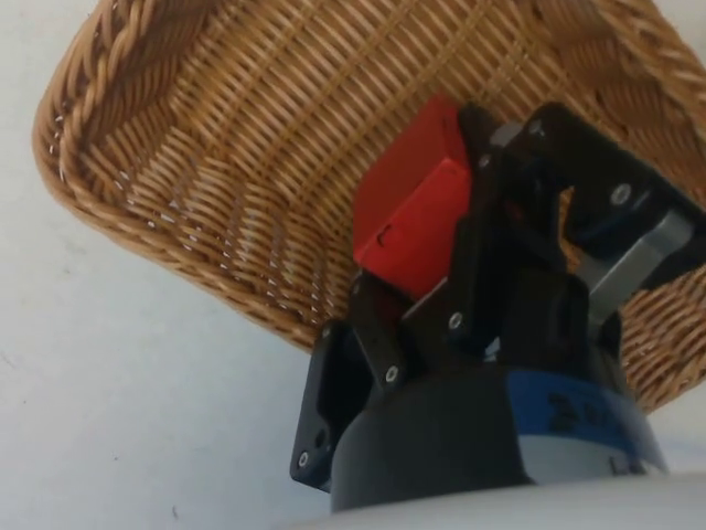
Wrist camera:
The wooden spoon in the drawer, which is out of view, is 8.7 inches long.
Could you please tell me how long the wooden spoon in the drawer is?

8.7 inches

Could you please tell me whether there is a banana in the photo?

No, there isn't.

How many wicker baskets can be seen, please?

There is one wicker basket.

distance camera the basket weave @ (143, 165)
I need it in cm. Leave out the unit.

26.8

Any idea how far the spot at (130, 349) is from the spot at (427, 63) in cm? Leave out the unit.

23.2

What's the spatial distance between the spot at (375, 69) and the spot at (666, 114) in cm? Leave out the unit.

11.1

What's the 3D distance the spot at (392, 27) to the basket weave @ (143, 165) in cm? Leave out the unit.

11.2

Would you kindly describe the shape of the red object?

It is a rectangular block shape.

